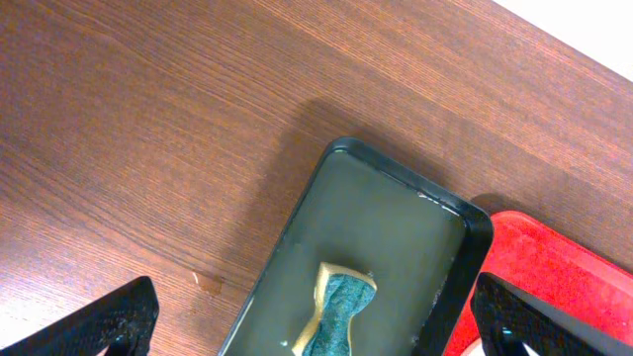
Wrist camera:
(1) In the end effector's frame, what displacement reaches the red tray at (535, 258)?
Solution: 247 millimetres right / 168 millimetres down / 214 millimetres forward
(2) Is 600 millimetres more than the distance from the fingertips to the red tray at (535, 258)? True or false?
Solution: true
